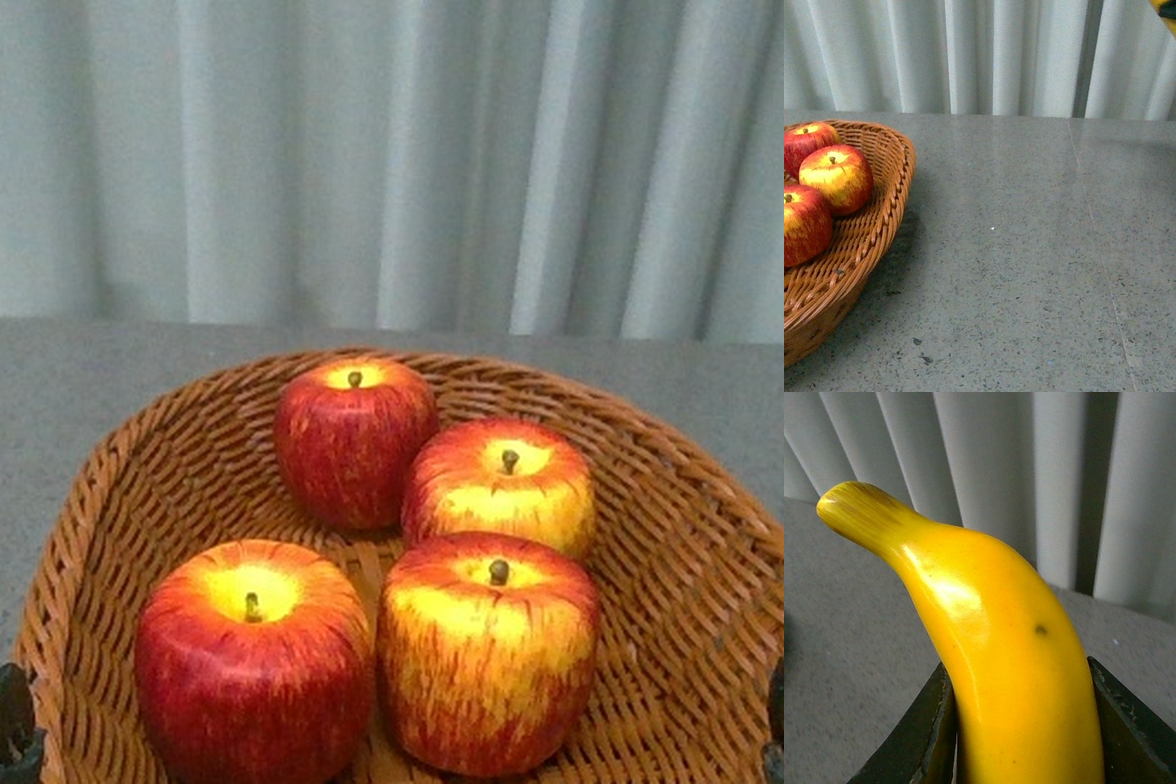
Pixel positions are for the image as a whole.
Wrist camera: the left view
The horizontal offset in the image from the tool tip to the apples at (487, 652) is 4.1 centimetres to the right.
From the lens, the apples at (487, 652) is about 23.9 centimetres away.
